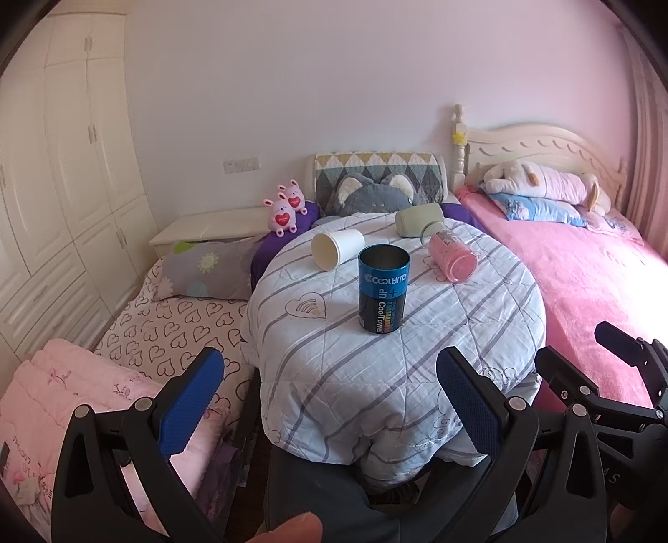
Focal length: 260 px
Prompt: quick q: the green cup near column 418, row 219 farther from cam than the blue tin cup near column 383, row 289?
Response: yes

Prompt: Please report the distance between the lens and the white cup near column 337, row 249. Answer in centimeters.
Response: 45.7 centimeters or so.

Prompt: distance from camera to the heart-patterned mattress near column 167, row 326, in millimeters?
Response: Close to 1008 millimeters.

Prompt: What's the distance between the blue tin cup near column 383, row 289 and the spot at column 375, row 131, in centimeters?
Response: Straight line: 128.4 centimeters.

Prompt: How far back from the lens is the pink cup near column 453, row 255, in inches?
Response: That's 15.9 inches.

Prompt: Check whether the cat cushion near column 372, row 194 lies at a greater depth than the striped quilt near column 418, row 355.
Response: yes

